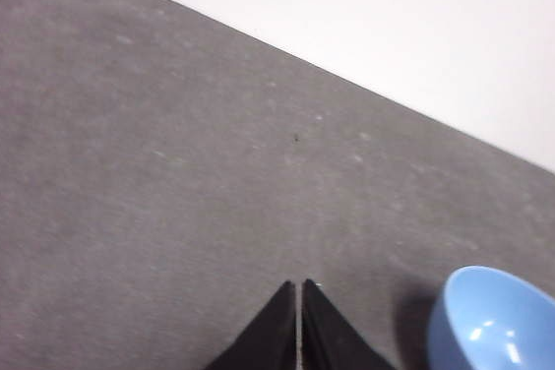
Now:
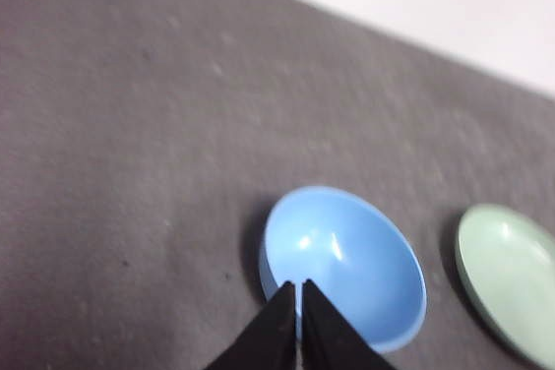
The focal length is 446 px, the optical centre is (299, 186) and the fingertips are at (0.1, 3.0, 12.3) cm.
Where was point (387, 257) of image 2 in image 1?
out of view
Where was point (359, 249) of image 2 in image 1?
[543, 354]
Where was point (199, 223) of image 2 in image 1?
[350, 292]
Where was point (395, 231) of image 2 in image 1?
out of view
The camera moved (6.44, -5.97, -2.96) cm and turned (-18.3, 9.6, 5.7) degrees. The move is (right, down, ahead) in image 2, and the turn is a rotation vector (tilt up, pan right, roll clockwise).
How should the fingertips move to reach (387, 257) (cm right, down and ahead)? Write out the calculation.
Same point in image 1: out of view, so can't triangulate
Depth ~ 37.8 cm
Right of the camera = (x - centre x) * depth / focal length = (387 - 299) * 37.8 / 446 = 7.5 cm
Down from the camera = (y - centre y) * depth / focal length = (257 - 186) * 37.8 / 446 = 6.0 cm
Offset = (right, down, depth) - fingertips = (7.5, 6.0, 37.8) - (0.1, 3.0, 12.3) = (7.4, 3.0, 25.5) cm
Between the fingers? no
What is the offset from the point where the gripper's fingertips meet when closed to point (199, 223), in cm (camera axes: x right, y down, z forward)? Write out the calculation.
Same point in image 1: (350, 292)
Lens distortion: small
Corrected for the turn = (350, 292) rotated by (18.3, -9.6, -5.7) degrees = (277, 146)
Disparity in x = 277 - 199 = 78 px
Pixels from centre = 277 - 299 = -22 px
Depth = (focal length * move right - pixels from centre * move ahead) / disparity = (446 * 6.44 - (-22) * (-2.96)) / 78 = (2872.24 - 65.12) / 78 = 2807.12 / 78 = 36.0 cm
Right of the camera = (x - centre x) * depth / focal length = (199 - 299) * 36.0 / 446 = -8.1 cm
Down from the camera = (y - centre y) * depth / focal length = (223 - 186) * 36.0 / 446 = 3.0 cm
Offset = (right, down, depth) - fingertips = (-8.1, 3.0, 36.0) - (0.1, 3.0, 12.3) = (-8.2, 0.0, 23.7) cm
Between the fingers? no
